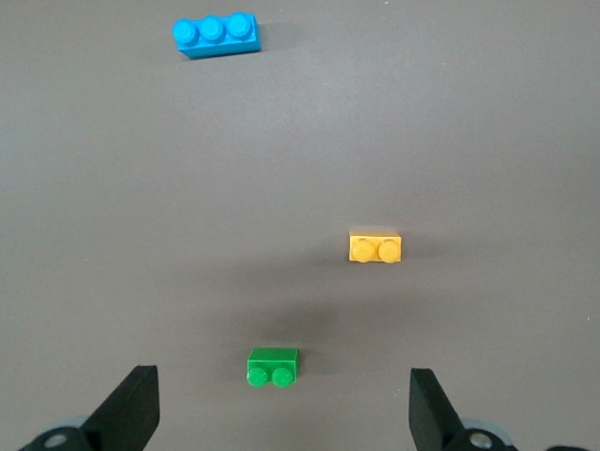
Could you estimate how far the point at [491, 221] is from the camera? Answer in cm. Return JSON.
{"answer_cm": 54}

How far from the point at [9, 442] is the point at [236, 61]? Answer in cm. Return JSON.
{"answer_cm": 63}

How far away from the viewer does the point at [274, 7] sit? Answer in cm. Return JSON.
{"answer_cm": 52}

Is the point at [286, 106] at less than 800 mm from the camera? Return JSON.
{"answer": true}

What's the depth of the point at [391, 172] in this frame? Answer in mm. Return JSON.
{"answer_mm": 540}

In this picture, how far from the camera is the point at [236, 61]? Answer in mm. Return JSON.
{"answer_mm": 530}

